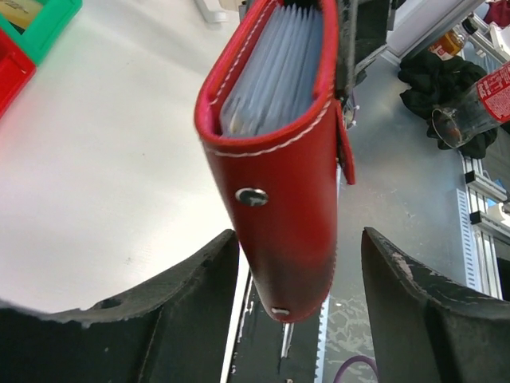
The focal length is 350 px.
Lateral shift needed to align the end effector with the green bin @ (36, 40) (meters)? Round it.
0.29 m to the left

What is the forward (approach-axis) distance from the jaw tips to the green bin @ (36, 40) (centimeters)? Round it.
29 cm

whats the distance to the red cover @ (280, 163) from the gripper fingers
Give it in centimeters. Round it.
8 cm

